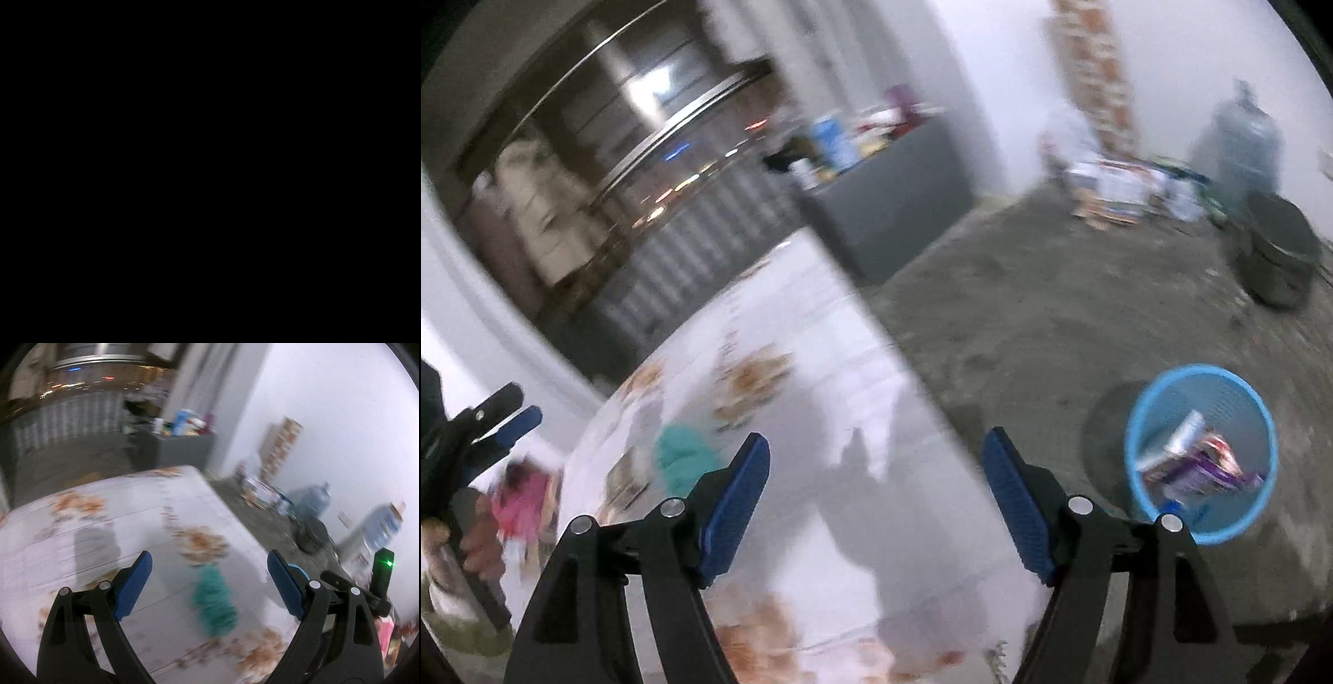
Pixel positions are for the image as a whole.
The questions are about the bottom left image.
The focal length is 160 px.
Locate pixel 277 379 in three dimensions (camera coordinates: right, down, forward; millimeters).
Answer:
(589, -1160, 992)

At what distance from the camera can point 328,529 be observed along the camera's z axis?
1379 millimetres

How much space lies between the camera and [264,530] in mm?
1183

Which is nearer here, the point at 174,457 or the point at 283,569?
the point at 283,569

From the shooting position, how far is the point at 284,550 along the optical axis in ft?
3.574

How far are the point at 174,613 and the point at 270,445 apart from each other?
1705mm

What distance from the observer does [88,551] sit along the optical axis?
0.236m

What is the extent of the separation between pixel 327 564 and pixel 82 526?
1.628m

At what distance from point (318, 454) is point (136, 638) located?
1.748 meters

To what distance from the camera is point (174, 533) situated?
0.339 meters

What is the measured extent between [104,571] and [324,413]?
1.836 metres

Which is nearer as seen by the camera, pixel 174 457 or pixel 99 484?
pixel 99 484

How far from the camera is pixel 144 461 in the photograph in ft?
3.576

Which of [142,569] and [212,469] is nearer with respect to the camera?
[142,569]

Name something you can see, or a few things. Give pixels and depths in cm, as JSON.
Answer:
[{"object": "tabletop", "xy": [131, 505], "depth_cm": 34.9}, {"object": "green wrapper", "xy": [214, 603], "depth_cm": 23.3}]

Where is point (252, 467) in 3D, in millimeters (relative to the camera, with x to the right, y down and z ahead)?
(416, -427, 1547)

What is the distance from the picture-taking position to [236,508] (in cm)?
128.0

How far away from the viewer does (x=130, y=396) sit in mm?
1549
